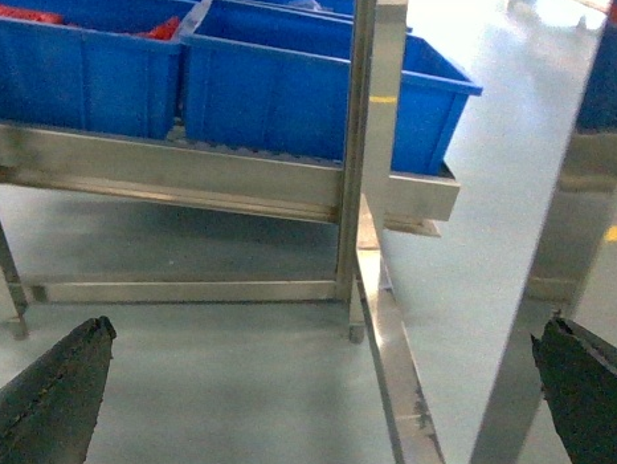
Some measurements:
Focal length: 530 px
Give me the range from the camera to pixel 4,76.
A) 1214 mm
B) 342 mm
C) 796 mm
D) 522 mm
C)
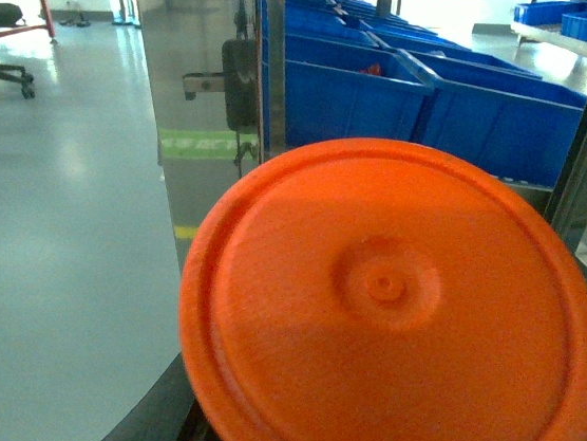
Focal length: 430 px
Give me the range from the camera to pixel 586,134.
A) 746 mm
B) 1382 mm
A)
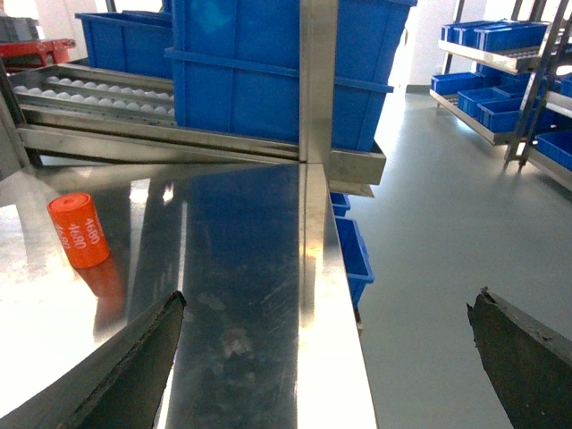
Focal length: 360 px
Give me the range from the camera to pixel 178,416.
A) 103 mm
B) 62 mm
C) 172 mm
D) 287 mm
D)
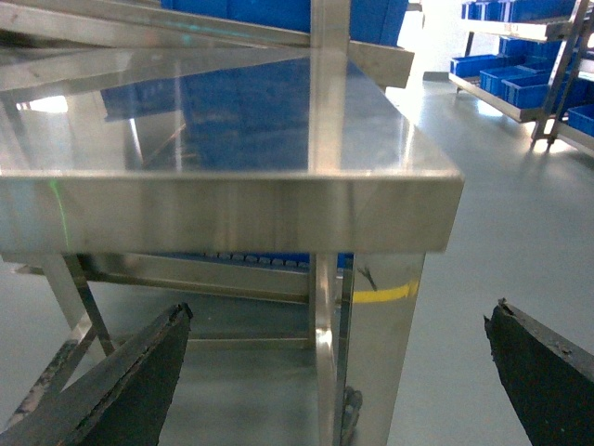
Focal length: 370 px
Give me the range from the camera to pixel 362,330.
A) 413 mm
B) 1440 mm
C) 772 mm
D) 222 mm
D)
